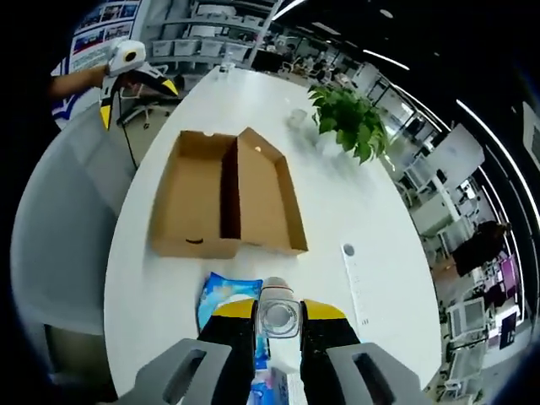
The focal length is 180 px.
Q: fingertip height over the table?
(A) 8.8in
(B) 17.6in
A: A
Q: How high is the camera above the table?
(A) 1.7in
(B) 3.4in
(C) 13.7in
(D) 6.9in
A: C
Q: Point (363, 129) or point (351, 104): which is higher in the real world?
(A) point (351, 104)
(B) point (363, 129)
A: A
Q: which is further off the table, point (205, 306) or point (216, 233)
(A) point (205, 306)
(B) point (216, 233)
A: A
